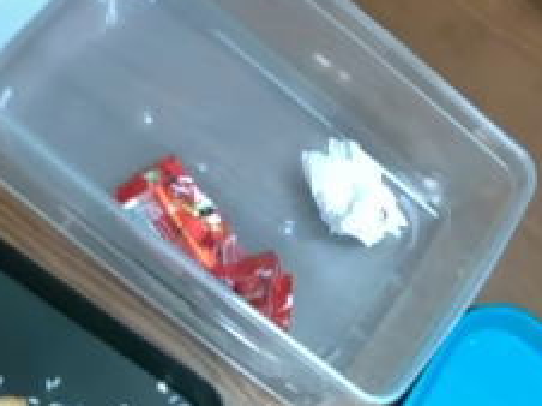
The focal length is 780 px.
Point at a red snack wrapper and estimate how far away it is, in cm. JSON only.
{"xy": [159, 195], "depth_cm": 47.5}
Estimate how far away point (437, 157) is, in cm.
50.2
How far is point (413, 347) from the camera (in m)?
0.435
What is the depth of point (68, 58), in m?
0.505
